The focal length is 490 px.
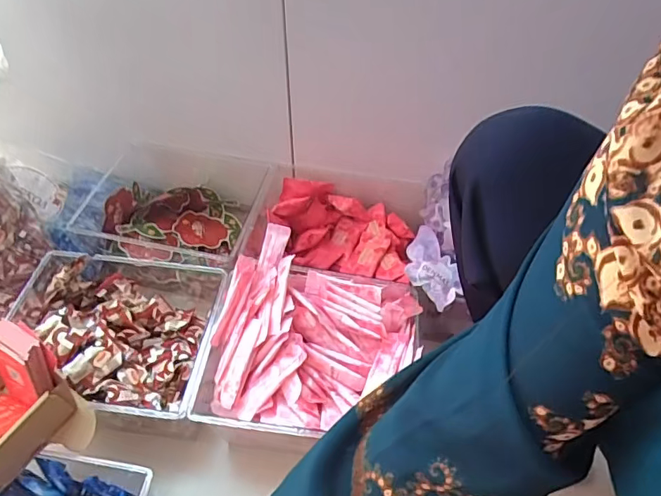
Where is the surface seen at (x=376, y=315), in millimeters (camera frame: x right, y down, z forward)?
(55, 80, 575)

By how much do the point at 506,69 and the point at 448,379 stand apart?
37.2 cm

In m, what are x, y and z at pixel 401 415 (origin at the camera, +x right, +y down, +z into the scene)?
(0.042, 0.098, 0.285)

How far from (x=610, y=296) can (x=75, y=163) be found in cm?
91.7

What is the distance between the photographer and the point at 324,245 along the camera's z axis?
29.96 inches

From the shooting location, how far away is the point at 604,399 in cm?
21.2

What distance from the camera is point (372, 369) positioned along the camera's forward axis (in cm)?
55.5

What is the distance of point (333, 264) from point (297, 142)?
0.196 m

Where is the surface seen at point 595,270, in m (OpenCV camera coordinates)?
(0.107, 0.009, 0.195)

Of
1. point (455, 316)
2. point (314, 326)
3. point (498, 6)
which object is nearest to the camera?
point (498, 6)

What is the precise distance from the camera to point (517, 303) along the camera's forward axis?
0.787 feet

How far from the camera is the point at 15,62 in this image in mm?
746

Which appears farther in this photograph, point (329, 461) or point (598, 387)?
point (329, 461)

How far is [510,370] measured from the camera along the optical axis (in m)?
0.238

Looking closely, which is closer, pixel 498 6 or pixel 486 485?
pixel 486 485

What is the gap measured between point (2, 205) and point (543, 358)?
2.113 feet

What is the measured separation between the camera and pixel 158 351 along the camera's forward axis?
2.179 feet

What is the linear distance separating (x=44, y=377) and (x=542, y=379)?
468 millimetres

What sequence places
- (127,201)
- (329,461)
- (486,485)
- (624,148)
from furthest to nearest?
(127,201), (329,461), (486,485), (624,148)

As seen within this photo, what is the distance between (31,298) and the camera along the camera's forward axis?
65.2cm

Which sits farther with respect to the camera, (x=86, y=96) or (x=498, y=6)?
(x=86, y=96)

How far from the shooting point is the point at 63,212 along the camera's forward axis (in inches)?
31.21

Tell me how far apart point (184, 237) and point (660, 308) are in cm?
72.0
